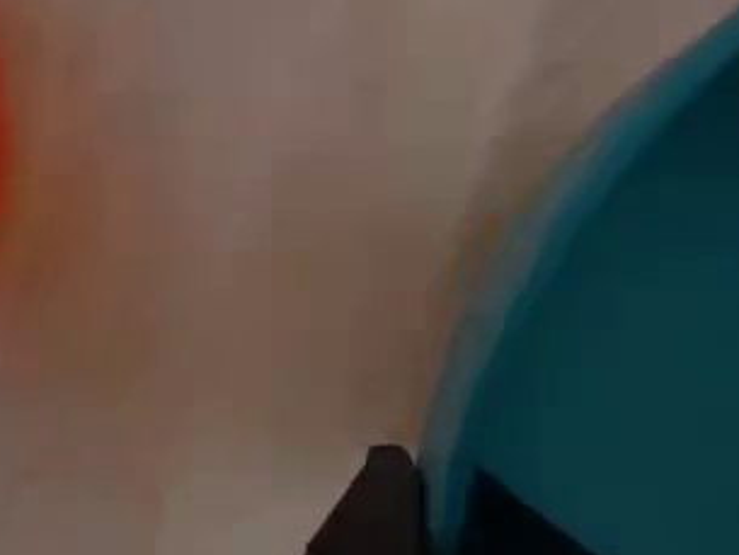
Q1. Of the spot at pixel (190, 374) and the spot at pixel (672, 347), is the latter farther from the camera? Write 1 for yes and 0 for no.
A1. 0

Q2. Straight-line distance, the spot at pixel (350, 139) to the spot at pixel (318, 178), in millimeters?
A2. 11

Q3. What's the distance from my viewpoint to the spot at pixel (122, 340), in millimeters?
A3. 168

